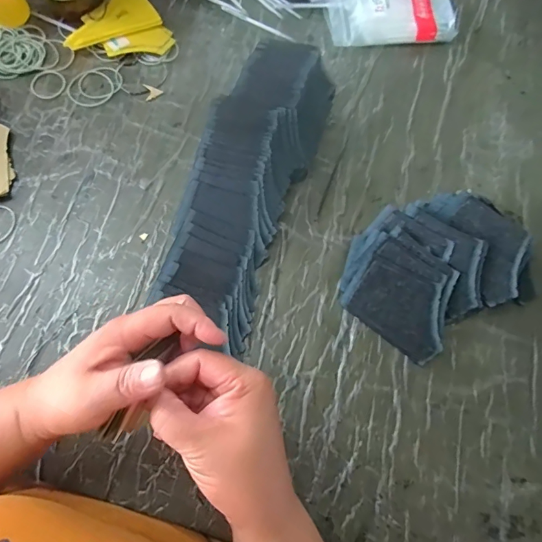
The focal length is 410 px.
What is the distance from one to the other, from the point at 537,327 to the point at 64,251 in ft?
1.659

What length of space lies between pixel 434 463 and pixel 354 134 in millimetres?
361

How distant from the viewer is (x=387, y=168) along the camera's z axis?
0.499m

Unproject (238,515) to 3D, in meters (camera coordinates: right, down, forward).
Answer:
(-0.021, 0.144, 0.254)

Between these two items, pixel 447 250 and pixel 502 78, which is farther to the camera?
pixel 502 78

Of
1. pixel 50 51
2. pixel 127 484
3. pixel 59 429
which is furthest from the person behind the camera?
pixel 50 51

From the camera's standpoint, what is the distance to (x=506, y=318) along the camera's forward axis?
46.3cm

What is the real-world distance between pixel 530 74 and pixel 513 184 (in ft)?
0.552

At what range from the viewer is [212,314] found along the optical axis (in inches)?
16.16

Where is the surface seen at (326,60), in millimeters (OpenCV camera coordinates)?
(72, -280, 535)

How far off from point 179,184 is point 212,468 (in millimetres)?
307

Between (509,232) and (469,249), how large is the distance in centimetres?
4.7

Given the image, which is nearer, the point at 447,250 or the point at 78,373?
the point at 78,373

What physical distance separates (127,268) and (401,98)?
401 millimetres

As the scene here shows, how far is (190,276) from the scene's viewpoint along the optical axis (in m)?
0.420

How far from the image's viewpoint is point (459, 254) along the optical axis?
432 millimetres

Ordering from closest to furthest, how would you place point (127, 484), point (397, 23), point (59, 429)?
1. point (59, 429)
2. point (127, 484)
3. point (397, 23)

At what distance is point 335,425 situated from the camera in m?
0.407

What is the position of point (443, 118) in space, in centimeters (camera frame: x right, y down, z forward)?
(21.5, -19.4, 52.8)

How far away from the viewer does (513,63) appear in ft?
1.834

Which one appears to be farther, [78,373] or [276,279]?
[276,279]

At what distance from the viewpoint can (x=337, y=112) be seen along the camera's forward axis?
509mm

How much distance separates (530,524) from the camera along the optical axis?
16.01 inches
